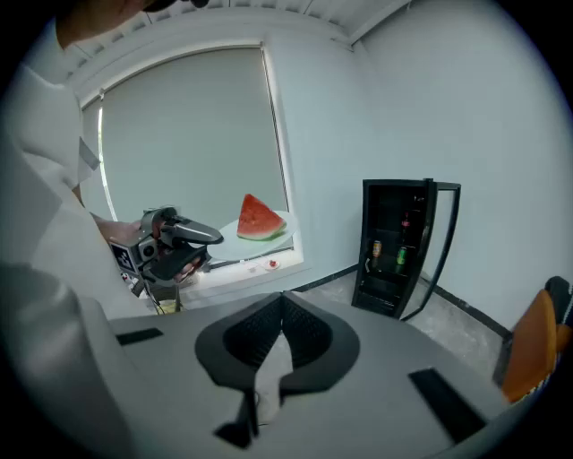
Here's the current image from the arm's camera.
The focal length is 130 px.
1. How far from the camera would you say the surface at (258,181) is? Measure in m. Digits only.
1.082
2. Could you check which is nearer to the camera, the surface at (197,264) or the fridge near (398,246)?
surface at (197,264)
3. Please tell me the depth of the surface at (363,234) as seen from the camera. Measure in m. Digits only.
0.812
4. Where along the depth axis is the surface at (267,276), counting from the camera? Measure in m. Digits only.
1.108
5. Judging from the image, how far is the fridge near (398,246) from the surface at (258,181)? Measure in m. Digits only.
1.214
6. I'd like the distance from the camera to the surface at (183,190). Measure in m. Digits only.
0.917
